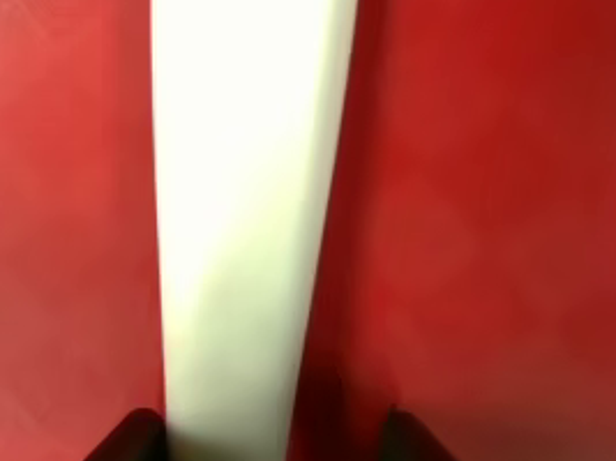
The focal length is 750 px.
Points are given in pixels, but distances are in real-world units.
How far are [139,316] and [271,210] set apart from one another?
2.6 cm

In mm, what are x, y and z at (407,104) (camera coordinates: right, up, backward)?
(12, 15, -88)

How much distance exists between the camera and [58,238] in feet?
0.311

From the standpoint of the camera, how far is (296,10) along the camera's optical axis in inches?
3.07

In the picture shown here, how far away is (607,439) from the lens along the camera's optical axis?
0.100 meters

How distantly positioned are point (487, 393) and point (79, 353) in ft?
0.175

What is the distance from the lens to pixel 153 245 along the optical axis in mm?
95

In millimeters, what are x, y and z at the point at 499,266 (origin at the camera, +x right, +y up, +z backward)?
(23, -4, -94)

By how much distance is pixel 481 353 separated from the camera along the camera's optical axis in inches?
3.84

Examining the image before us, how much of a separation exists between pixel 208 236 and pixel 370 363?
2.8 cm

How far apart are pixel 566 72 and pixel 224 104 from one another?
0.040 metres

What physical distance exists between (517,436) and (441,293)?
2.2 cm

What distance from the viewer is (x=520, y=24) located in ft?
0.280

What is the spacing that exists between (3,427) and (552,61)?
8.6 cm

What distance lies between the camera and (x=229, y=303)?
8.8cm

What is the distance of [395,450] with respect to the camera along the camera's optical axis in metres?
0.087

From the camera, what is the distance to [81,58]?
8.8cm

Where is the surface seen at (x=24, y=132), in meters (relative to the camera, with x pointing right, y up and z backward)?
(-0.035, 0.012, -0.091)
